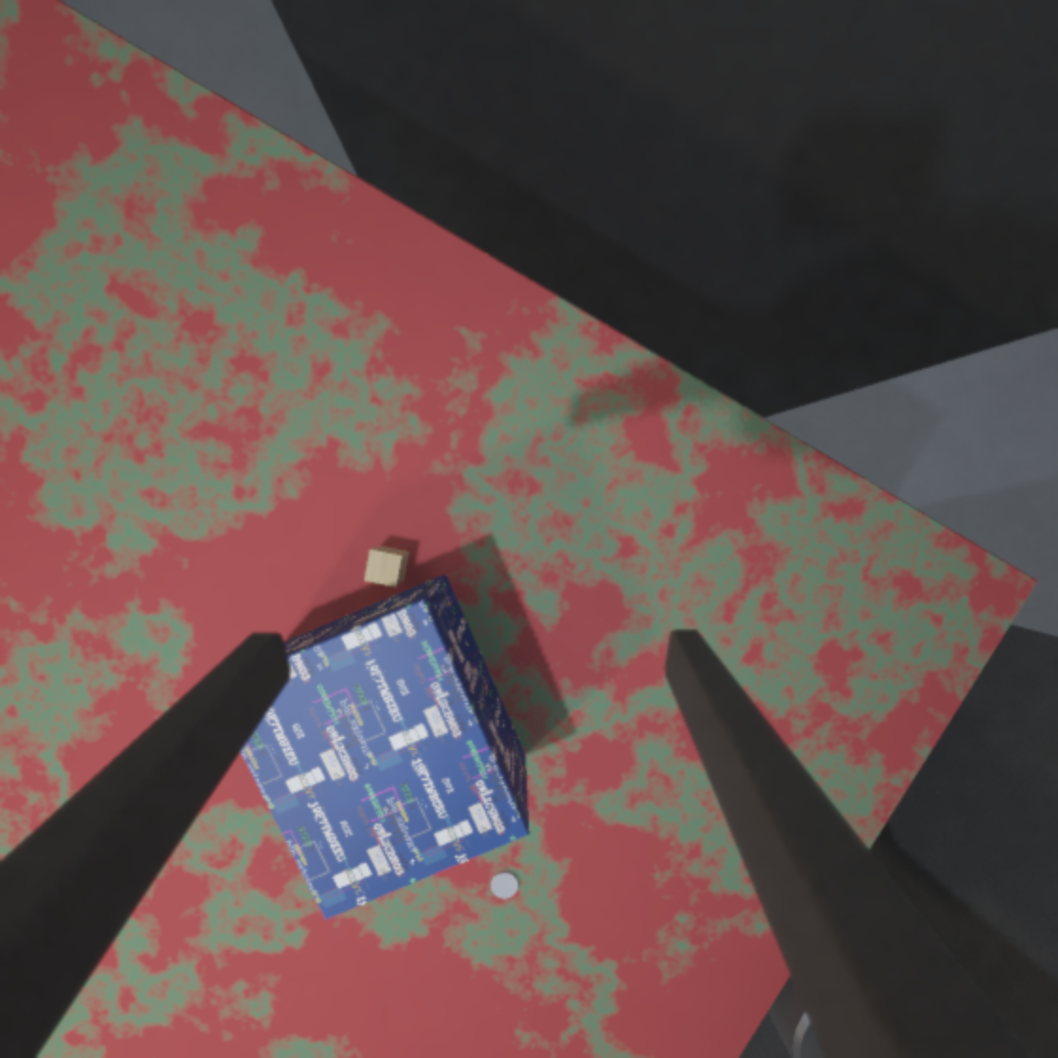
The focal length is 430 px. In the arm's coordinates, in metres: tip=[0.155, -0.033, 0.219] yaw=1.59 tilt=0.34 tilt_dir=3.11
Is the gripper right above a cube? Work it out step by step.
Cube: pixel (386, 565)
Where the gripper would land: (501, 549)
Offset right in the picture ≈ -0.068 m
Offset up in the picture ≈ -0.008 m
Picture right, in the arm's axes = (cos(yaw), sin(yaw)) = (cos(1.59), sin(1.59)) = (-0.019, 1.000)
Picture up, in the arm's axes = (-sin(yaw), cos(yaw)) = (-1.000, -0.019)
Move = offset right * picture right + offset up * picture up = -0.068 * (-0.019, 1.000) + (-0.008) * (-1.000, -0.019) = (0.009, -0.068) m
New position = tip + move = (0.155, -0.033) + (0.009, -0.068) = (0.164, -0.101) m
Length of the move = sqrt(0.009^2 + (-0.068)^2) = 0.069 m
Lined up (within 0.02 m)? 0.069 >= 0.02, so no
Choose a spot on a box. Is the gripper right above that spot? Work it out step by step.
Box: pixel (390, 750)
Where the gripper would land: (501, 549)
Offset right in the picture ≈ -0.054 m
Offset up in the picture ≈ -0.092 m
Picture right, in the arm's axes = (cos(yaw), sin(yaw)) = (cos(1.59), sin(1.59)) = (-0.019, 1.000)
Picture up, in the arm's axes = (-sin(yaw), cos(yaw)) = (-1.000, -0.019)
Move = offset right * picture right + offset up * picture up = -0.054 * (-0.019, 1.000) + (-0.092) * (-1.000, -0.019) = (0.093, -0.052) m
New position = tip + move = (0.155, -0.033) + (0.093, -0.052) = (0.248, -0.085) m
Length of the move = sqrt(0.093^2 + (-0.052)^2) = 0.107 m
Lined up (within 0.02 m)? 0.107 >= 0.02, so no
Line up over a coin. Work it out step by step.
Coin: pixel (505, 885)
Where the gripper would land: (501, 549)
Offset right in the picture ≈ 0.002 m
Offset up in the picture ≈ -0.230 m
Picture right, in the arm's axes = (cos(yaw), sin(yaw)) = (cos(1.59), sin(1.59)) = (-0.019, 1.000)
Picture up, in the arm's axes = (-sin(yaw), cos(yaw)) = (-1.000, -0.019)
Move = offset right * picture right + offset up * picture up = 0.002 * (-0.019, 1.000) + (-0.230) * (-1.000, -0.019) = (0.230, 0.006) m
New position = tip + move = (0.155, -0.033) + (0.230, 0.006) = (0.385, -0.027) m
Length of the move = sqrt(0.230^2 + 0.006^2) = 0.230 m
Lined up already (within 0.02 m)? 0.230 >= 0.02, so no
